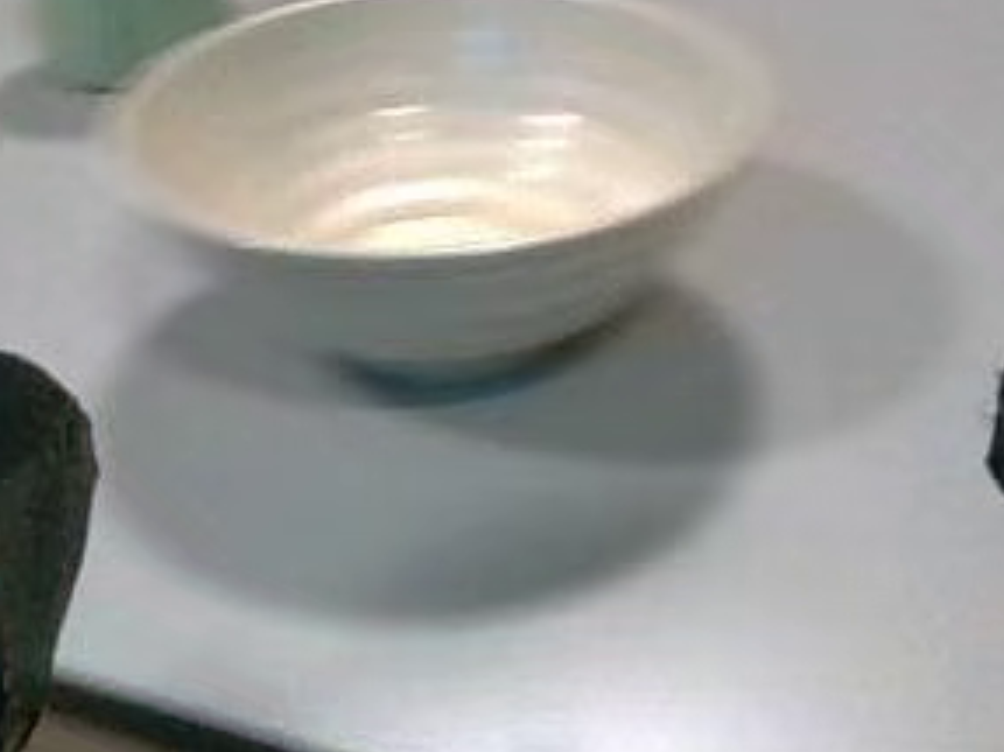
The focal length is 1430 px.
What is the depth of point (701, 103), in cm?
35.6
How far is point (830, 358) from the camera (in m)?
0.333
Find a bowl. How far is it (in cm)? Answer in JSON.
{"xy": [435, 152], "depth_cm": 39.3}
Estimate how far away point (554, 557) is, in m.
0.289
